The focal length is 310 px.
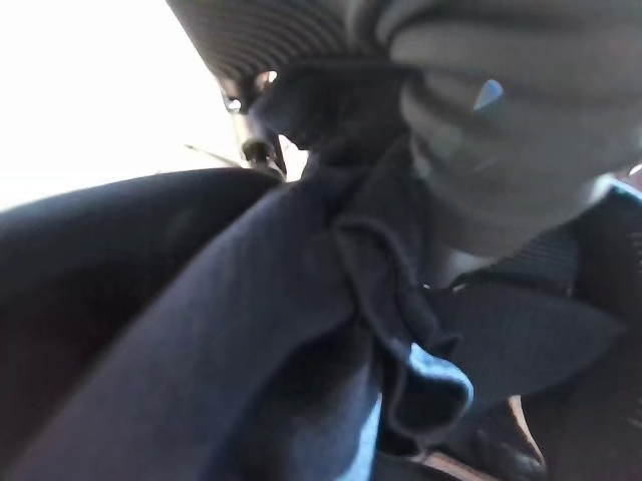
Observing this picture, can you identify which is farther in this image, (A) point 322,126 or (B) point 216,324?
(A) point 322,126

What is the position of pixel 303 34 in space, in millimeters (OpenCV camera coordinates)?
(-6, -59, 83)

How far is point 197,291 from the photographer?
0.073 m

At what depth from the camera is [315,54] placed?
0.285 feet

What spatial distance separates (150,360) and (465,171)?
84mm

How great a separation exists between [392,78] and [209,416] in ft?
0.317

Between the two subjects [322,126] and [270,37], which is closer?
[270,37]

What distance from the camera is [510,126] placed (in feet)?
0.219

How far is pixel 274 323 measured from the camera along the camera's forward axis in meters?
0.080

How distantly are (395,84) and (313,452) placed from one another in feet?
0.333

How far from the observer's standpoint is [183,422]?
0.201 feet

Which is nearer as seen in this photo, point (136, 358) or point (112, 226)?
point (136, 358)

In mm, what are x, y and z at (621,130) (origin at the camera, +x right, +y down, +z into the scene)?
(57, -25, 61)

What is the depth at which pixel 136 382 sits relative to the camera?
60mm

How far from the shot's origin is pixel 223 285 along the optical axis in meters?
0.075

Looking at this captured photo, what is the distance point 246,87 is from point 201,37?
1.8cm

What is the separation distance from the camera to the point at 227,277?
76 mm

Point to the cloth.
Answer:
(252, 331)
